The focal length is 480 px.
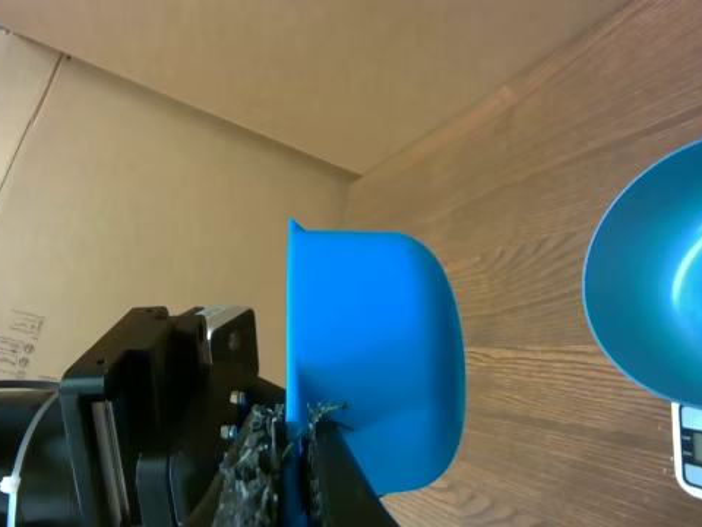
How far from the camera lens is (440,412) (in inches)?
4.49

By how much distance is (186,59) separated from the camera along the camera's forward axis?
738mm

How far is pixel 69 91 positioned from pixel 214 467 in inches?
36.17

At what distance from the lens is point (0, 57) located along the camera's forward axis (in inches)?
30.61

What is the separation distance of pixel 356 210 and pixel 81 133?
56.4 cm

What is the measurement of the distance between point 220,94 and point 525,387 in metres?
0.666

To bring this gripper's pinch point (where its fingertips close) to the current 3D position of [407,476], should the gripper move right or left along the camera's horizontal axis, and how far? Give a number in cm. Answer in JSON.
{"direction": "right", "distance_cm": 2.3}

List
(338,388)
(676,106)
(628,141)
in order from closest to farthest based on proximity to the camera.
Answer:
(338,388), (676,106), (628,141)

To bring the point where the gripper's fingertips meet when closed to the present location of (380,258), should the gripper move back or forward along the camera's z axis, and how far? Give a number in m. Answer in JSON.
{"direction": "forward", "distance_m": 0.025}

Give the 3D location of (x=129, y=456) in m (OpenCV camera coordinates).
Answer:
(-0.063, 0.055, 0.130)

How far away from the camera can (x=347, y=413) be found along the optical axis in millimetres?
107

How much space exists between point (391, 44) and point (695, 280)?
463 mm

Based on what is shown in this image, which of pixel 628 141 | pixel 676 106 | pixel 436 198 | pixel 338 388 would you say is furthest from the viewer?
pixel 436 198

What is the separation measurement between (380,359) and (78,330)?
86.4 centimetres

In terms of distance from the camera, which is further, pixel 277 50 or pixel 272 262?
pixel 272 262

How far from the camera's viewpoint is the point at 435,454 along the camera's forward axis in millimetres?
117

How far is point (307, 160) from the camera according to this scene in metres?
1.014

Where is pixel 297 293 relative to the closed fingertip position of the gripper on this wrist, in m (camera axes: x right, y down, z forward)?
(-0.003, -0.027, 0.016)

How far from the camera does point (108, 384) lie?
0.125 m

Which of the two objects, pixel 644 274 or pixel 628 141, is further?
pixel 628 141

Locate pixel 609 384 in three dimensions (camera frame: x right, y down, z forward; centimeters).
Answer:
(22.7, 10.7, 44.3)

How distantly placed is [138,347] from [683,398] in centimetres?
30.4

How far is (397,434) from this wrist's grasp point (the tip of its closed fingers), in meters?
0.027

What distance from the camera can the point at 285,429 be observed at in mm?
81

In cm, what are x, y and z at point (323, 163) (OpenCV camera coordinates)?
(-6.0, -21.4, 101.3)

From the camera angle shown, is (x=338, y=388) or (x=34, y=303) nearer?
(x=338, y=388)

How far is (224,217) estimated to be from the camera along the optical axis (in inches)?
36.94
